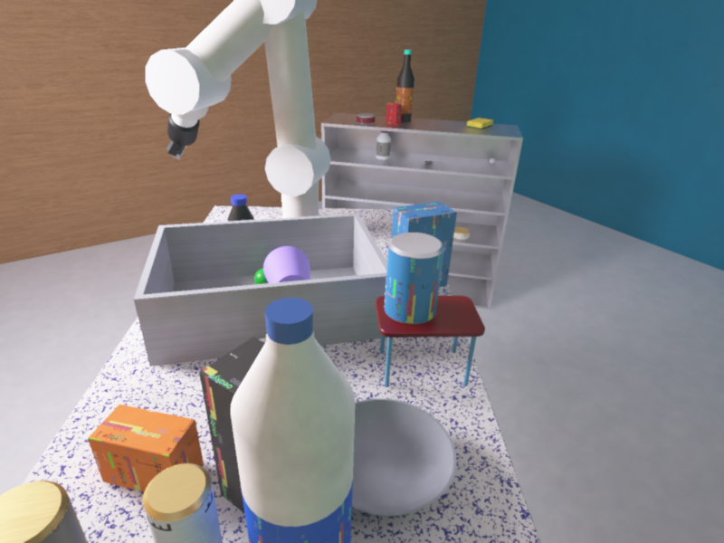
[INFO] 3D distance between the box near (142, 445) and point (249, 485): 22.5 cm
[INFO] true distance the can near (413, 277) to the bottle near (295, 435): 34.3 cm
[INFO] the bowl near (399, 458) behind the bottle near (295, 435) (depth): 27.4 cm
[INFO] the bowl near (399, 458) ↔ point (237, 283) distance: 50.0 cm
